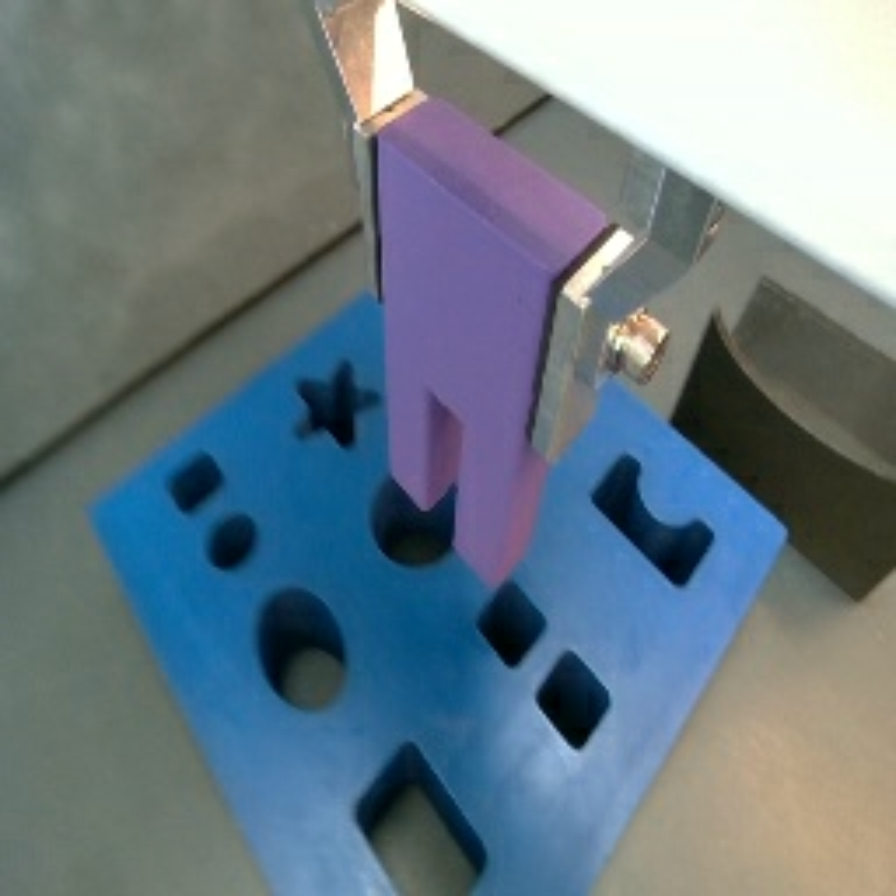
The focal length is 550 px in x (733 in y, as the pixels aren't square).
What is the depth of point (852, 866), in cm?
22.8
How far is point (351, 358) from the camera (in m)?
0.292
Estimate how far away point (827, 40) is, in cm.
6.1
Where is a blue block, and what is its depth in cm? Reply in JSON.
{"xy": [537, 715], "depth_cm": 20.7}
